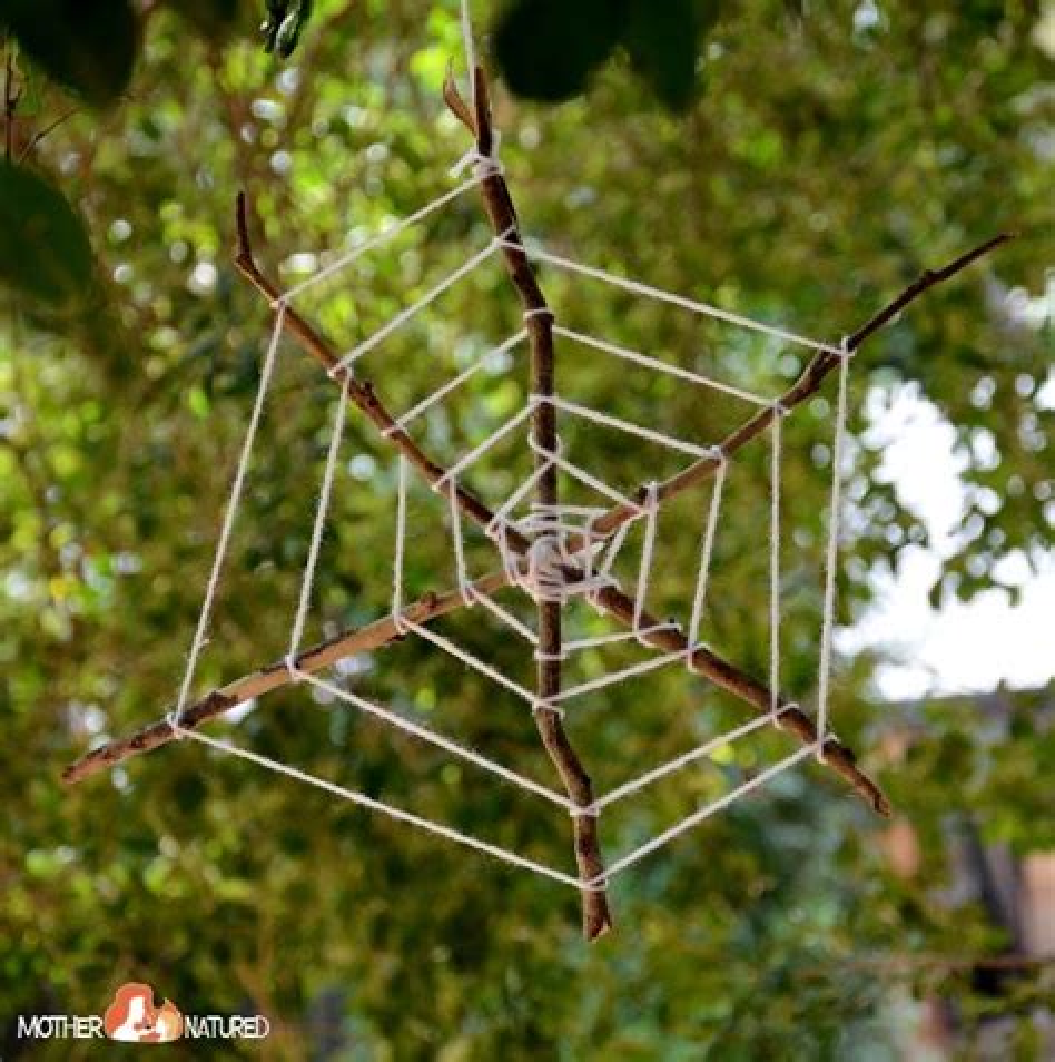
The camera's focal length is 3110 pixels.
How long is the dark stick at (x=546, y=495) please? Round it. It measures roughly 29 centimetres.
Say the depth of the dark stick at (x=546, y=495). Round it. Close to 106 centimetres.
